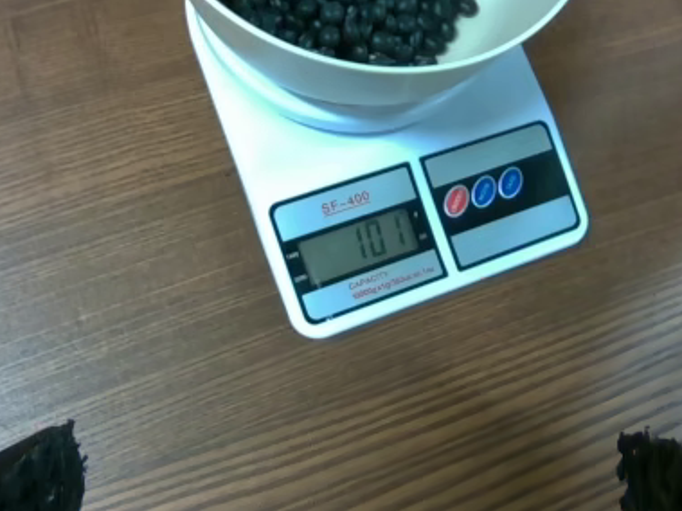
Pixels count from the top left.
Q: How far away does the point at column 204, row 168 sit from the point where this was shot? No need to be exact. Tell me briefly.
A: I'd estimate 28 cm.
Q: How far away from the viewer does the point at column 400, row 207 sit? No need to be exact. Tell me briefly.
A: Close to 27 cm.
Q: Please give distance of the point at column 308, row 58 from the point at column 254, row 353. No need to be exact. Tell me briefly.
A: 14 cm
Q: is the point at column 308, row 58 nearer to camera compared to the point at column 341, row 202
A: Yes.
